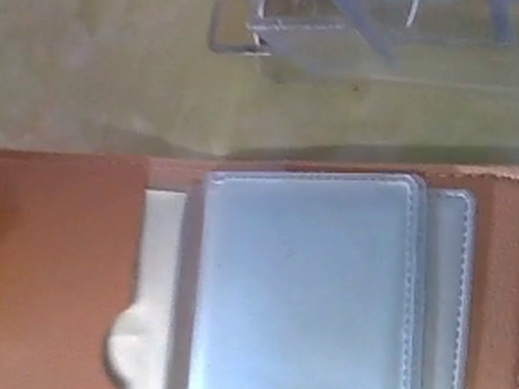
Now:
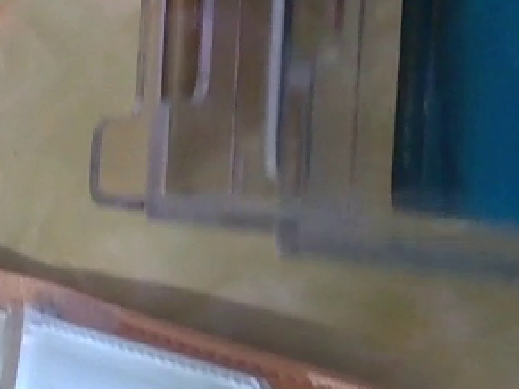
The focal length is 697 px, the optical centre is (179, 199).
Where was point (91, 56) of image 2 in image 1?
out of view
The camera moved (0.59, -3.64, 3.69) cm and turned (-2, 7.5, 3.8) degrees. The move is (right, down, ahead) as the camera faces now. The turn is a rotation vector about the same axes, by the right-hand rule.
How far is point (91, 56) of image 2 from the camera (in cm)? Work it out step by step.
Match in image 1: out of view, so can't triangulate
Depth by eye ≈ 14.9 cm
